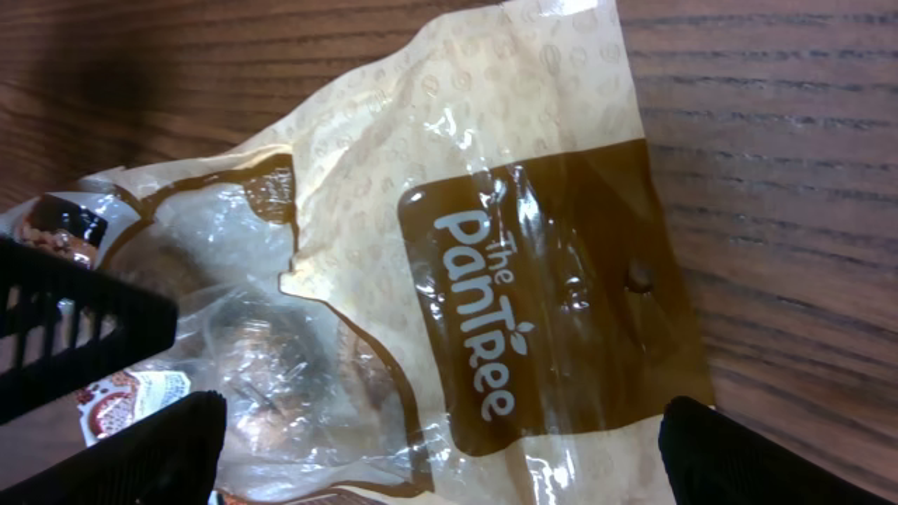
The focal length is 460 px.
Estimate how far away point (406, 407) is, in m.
0.137
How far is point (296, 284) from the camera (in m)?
0.150
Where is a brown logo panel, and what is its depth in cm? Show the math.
Pixel: (561, 296)
Edges: (521, 161), (587, 431)
Span in the image = sqrt((587 - 521)^2 + (431 - 161)^2) = 278 px
Physical span ≈ 7.5 cm
Depth = focal length * physical span / span in the image = 460 * 7.5 / 278 = 12.4 cm
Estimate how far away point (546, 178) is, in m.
0.122
